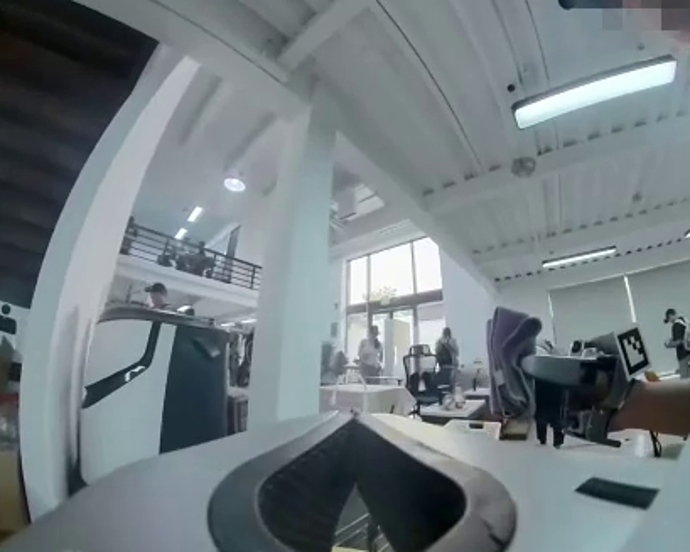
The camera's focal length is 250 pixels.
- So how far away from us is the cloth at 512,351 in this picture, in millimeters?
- Its depth is about 256 millimeters.
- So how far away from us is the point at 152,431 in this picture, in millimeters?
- Its depth is about 815 millimeters.
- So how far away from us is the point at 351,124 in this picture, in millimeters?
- Its depth is about 1636 millimeters.
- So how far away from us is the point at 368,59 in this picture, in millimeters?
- Its depth is about 1256 millimeters.
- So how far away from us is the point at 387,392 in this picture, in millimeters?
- Its depth is about 1953 millimeters.
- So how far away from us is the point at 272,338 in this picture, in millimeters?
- Its depth is about 966 millimeters.
